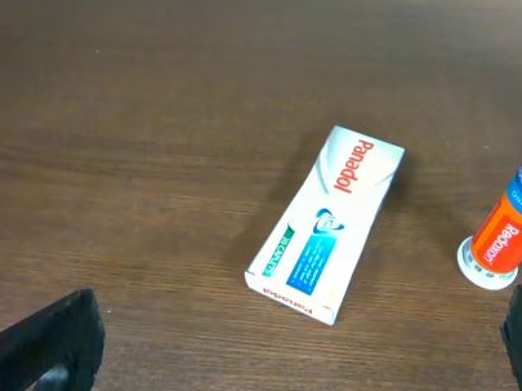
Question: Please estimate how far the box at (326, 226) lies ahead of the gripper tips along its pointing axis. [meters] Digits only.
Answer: 0.122

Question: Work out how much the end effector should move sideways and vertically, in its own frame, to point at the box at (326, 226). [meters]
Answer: right 0.011, down 0.062

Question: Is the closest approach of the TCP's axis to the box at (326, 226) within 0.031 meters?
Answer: no

